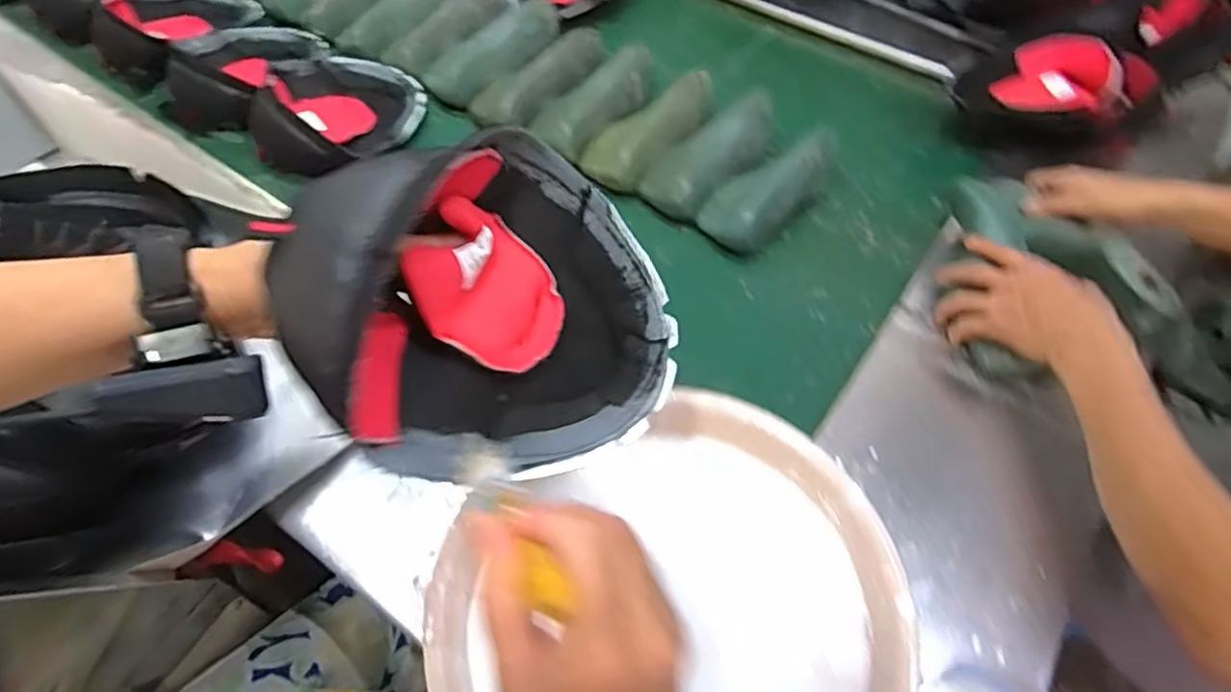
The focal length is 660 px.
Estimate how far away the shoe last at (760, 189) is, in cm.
82.8
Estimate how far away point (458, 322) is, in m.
0.329
